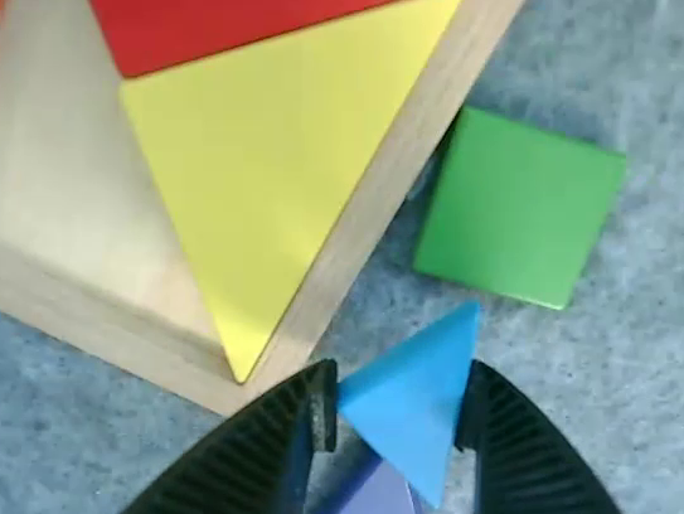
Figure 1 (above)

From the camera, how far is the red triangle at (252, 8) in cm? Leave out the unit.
10.7

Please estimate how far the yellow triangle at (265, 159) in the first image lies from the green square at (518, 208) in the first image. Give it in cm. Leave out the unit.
5.3

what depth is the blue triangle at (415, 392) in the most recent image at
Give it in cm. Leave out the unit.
10.9

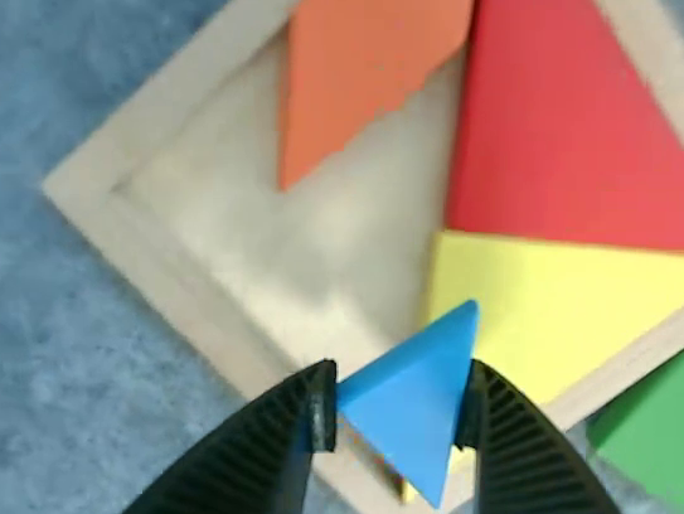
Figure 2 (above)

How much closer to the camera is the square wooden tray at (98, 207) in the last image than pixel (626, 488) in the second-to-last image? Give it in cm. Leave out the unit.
2.4

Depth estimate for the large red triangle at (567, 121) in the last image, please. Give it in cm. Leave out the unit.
11.5

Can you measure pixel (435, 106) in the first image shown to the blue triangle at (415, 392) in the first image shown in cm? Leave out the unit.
5.6

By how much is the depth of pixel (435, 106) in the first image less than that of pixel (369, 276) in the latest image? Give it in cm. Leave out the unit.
2.2

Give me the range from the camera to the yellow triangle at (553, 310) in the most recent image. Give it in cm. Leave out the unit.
12.7

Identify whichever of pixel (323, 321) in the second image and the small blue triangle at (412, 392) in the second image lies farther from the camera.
pixel (323, 321) in the second image

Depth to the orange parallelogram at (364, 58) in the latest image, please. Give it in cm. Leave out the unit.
11.4

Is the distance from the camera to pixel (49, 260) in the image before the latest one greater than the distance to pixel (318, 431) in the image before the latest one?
Yes

